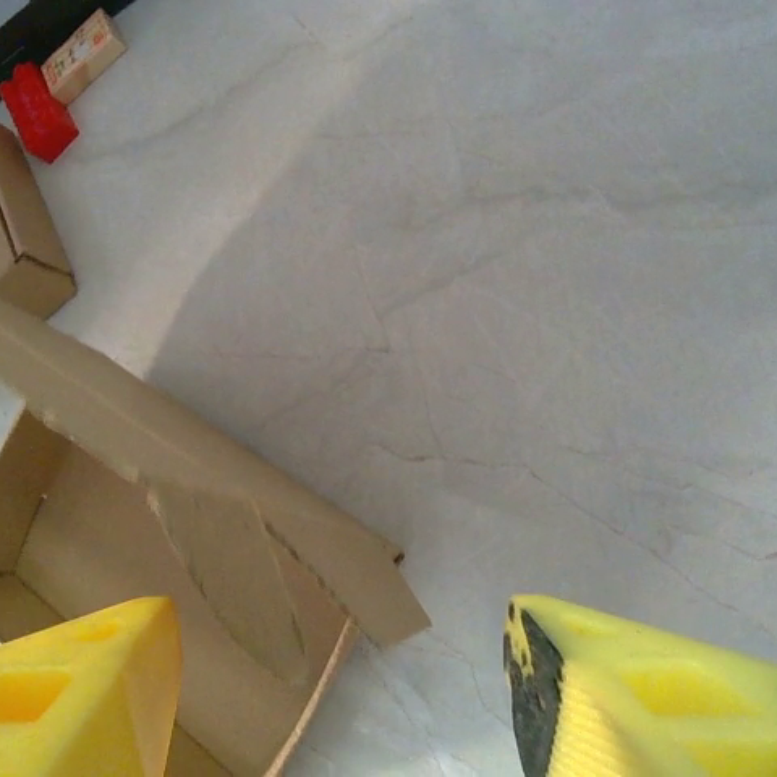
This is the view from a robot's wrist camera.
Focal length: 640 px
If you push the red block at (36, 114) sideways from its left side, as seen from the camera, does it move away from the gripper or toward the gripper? toward the gripper
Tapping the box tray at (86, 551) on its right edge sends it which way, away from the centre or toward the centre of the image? away from the centre
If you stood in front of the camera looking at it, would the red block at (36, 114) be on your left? no
